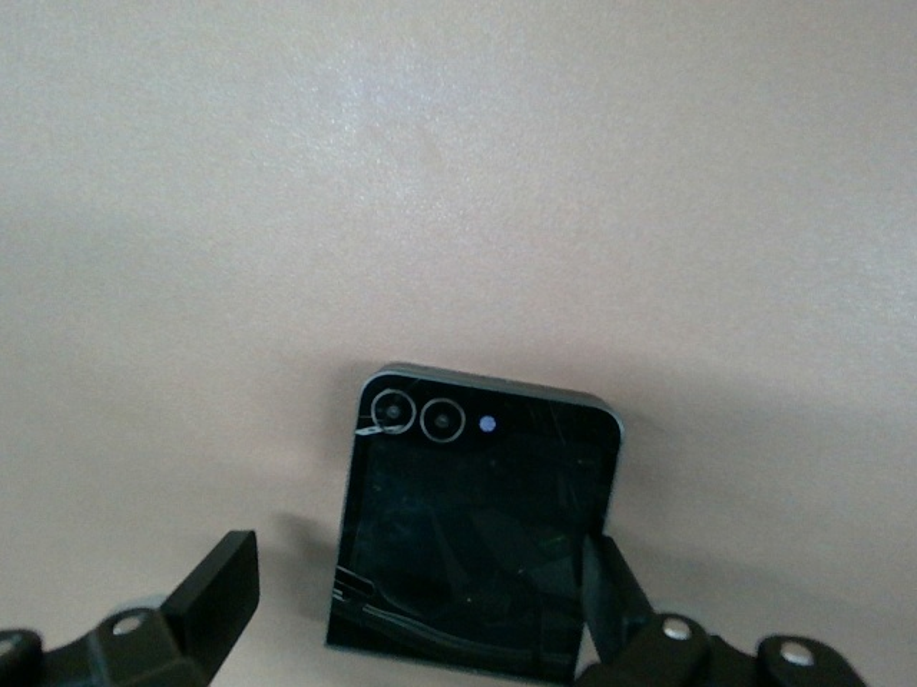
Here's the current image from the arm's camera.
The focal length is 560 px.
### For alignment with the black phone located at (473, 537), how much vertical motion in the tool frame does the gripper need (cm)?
In the gripper frame, the vertical correction needed to align with the black phone located at (473, 537) is 1 centimeter up.

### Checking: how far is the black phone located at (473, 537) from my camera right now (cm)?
The depth of the black phone located at (473, 537) is 15 centimeters.

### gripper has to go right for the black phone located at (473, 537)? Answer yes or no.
yes

